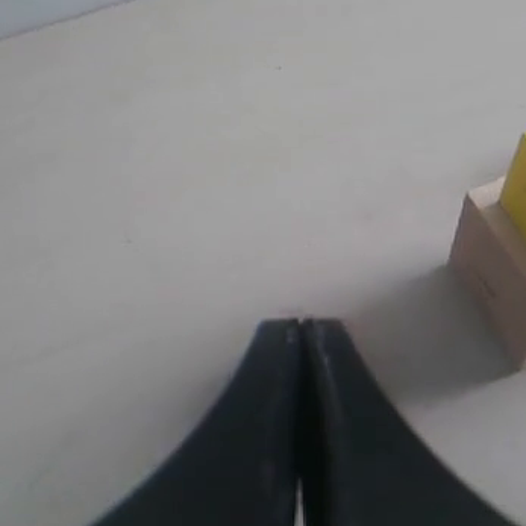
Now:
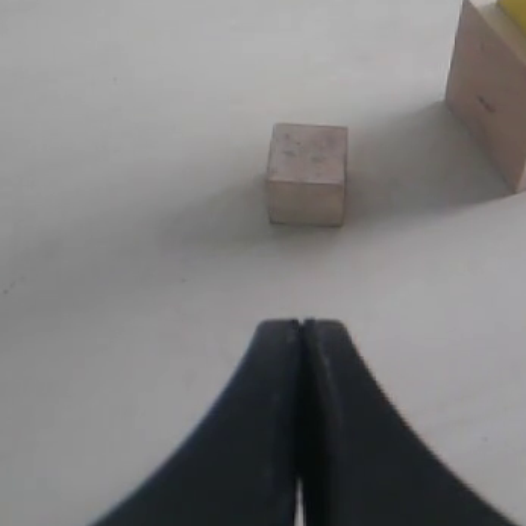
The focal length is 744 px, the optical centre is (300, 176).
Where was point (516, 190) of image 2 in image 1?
[519, 368]
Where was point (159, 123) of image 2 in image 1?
[175, 291]
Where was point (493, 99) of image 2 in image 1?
[496, 287]
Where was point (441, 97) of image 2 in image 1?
[445, 262]
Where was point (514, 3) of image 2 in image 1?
[516, 211]
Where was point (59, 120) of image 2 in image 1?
[79, 288]
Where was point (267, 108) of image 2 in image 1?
[278, 273]
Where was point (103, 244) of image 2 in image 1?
[126, 430]
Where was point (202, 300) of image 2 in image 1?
hidden
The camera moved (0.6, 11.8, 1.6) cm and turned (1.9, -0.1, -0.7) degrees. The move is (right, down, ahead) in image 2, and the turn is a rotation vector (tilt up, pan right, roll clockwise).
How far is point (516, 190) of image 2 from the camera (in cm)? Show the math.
In image 1: (519, 368)
Lens distortion: small
With the camera's turn undone = (519, 368) rotated by (-1.9, 0.1, 0.7) degrees = (520, 397)
Parallax in y = 397 - 190 = 207 px
Pixels from centre = 397 - 176 = 221 px
Depth = (focal length * move down - pixels from centre * move ahead) / parallax = (744 * 11.8 - 221 * 1.6) / 207 = (8779.2 - 353.6) / 207 = 8425.6 / 207 = 40.7 cm
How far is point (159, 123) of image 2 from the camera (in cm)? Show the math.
In image 1: (175, 291)
Lens distortion: small
With the camera's turn undone = (175, 291) rotated by (-1.9, 0.1, 0.7) degrees = (174, 315)
Parallax in y = 315 - 123 = 192 px
Pixels from centre = 315 - 176 = 139 px
Depth = (focal length * move down - pixels from centre * move ahead) / parallax = (744 * 11.8 - 139 * 1.6) / 192 = (8779.2 - 222.4) / 192 = 8556.8 / 192 = 44.6 cm
